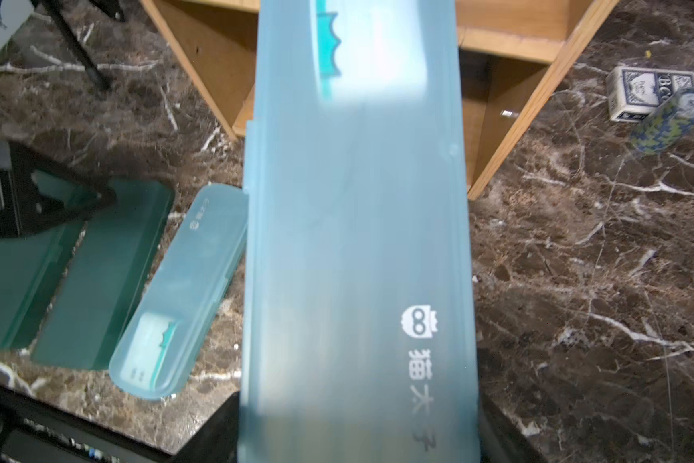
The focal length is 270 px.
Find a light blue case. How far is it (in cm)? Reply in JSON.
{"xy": [161, 343], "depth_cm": 26.4}
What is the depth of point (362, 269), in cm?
8.4
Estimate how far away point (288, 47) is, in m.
0.10
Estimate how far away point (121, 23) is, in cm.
44.6
